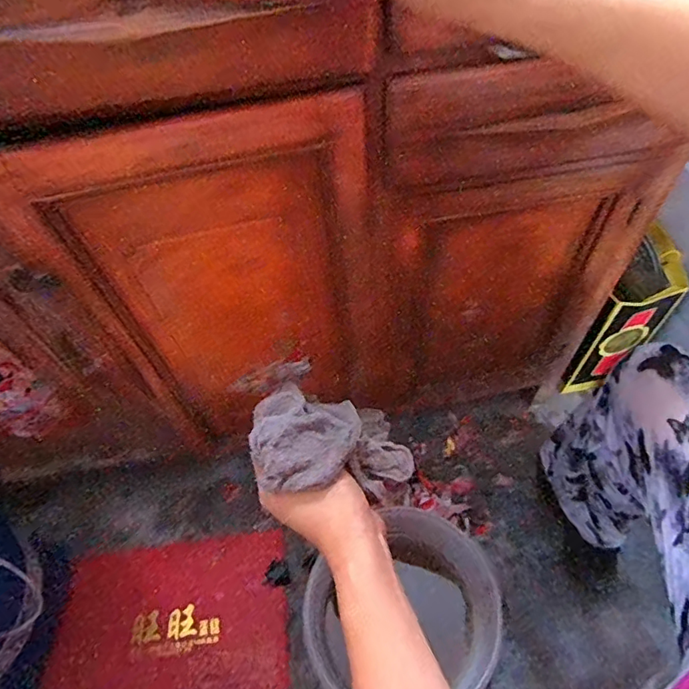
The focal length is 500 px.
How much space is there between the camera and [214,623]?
883mm

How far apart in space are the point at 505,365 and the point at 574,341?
0.391 feet

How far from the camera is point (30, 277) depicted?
1.673 ft

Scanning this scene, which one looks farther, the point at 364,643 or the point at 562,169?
the point at 562,169

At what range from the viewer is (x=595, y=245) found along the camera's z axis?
0.661 m

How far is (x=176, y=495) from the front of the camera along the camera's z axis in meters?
0.960

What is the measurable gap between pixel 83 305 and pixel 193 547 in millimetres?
561

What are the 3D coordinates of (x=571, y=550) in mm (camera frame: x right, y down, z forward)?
(404, 364, 893)

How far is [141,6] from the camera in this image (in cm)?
31.7

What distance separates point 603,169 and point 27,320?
646 millimetres

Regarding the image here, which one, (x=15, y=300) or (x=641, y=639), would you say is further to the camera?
(x=641, y=639)

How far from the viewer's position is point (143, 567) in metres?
0.912

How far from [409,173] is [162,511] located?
0.765 m

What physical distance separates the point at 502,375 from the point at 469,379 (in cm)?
6.0

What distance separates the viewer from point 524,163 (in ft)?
1.679

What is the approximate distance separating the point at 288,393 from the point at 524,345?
52.2 centimetres

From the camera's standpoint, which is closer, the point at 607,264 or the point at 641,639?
the point at 607,264

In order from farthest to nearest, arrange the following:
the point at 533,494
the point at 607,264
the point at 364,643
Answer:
the point at 533,494
the point at 607,264
the point at 364,643

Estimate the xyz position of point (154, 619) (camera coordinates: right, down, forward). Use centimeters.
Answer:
(-31.8, 46.2, 88.0)

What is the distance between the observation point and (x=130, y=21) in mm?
319

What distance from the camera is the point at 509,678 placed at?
31.74 inches

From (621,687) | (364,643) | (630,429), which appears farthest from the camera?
(621,687)

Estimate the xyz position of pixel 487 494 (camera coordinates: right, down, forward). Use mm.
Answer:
(276, 285, 966)
